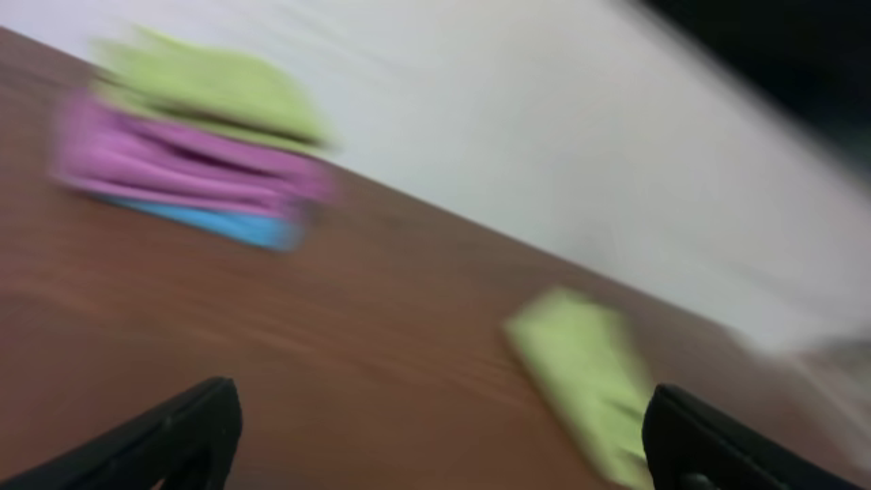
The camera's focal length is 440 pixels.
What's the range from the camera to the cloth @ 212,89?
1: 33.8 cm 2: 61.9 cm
1
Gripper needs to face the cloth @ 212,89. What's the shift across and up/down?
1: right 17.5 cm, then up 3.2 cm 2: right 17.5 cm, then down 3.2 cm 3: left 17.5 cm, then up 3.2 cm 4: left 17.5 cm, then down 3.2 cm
3
